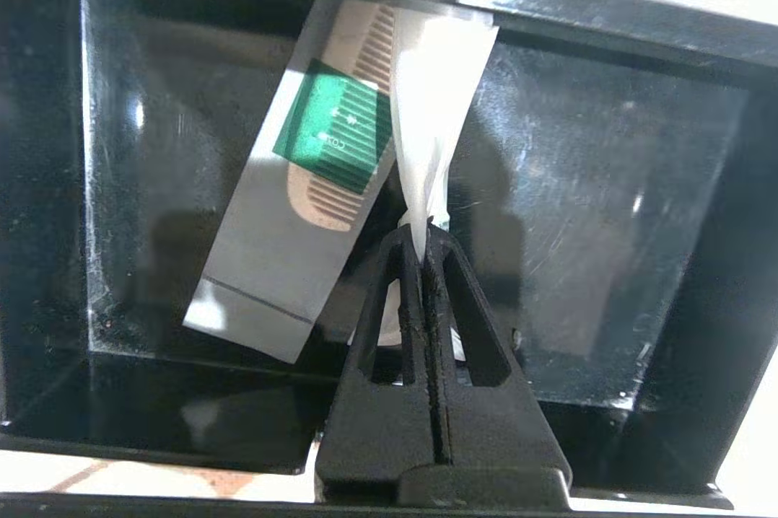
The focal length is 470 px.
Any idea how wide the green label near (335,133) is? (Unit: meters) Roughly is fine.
0.03
